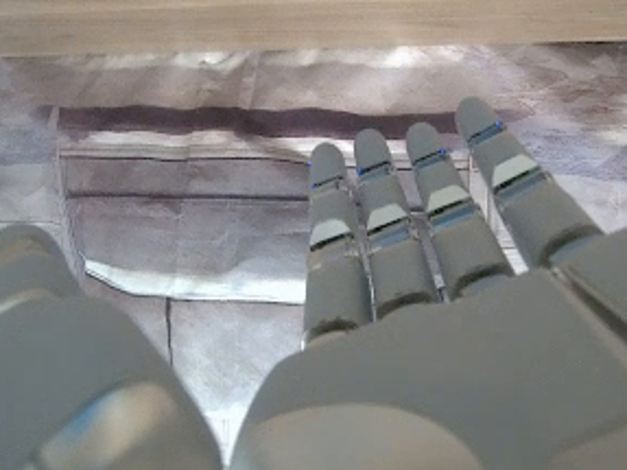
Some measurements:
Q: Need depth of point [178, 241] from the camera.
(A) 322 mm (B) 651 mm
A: B
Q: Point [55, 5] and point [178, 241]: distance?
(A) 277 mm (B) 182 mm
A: A
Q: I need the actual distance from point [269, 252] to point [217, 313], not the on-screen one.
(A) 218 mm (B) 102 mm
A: B
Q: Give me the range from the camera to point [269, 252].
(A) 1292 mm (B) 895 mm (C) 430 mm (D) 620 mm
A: D
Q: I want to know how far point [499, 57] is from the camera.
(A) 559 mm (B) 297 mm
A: A
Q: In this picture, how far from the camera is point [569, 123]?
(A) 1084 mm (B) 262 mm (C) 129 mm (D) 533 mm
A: D
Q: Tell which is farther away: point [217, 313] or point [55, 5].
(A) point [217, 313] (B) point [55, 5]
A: A
